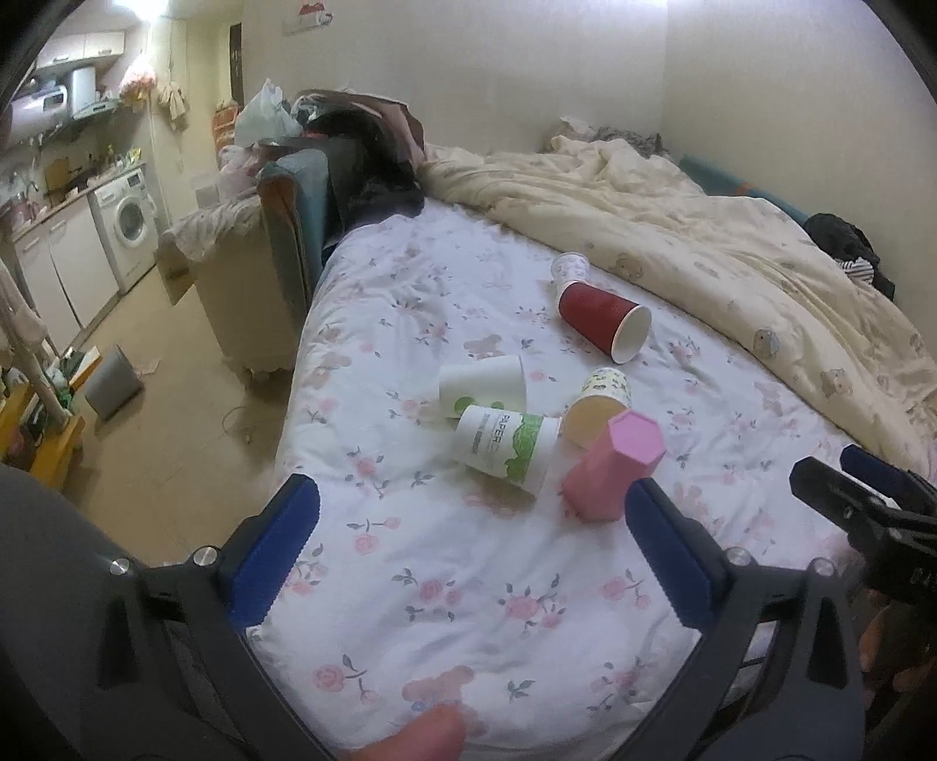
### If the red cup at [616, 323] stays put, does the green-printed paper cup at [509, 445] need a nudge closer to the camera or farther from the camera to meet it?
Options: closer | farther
farther

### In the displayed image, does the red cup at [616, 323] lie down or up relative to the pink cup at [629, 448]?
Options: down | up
up

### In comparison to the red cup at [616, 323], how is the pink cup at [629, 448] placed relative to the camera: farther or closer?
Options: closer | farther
closer

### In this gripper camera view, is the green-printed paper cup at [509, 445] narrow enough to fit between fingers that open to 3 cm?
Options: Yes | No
No

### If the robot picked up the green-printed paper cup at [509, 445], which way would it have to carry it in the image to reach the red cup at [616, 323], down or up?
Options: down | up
up

